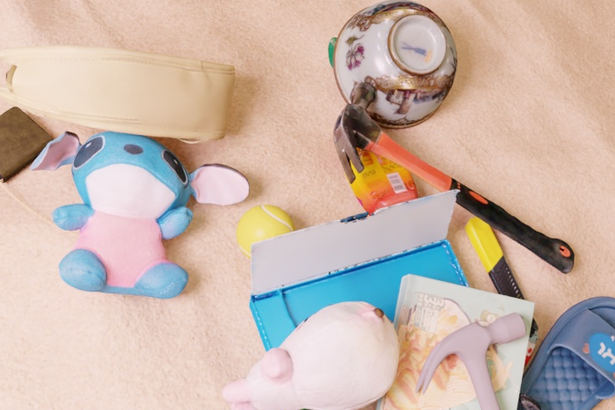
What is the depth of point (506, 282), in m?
0.94
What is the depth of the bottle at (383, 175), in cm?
95.8
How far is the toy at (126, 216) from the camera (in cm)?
85.0
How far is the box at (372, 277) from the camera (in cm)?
85.9
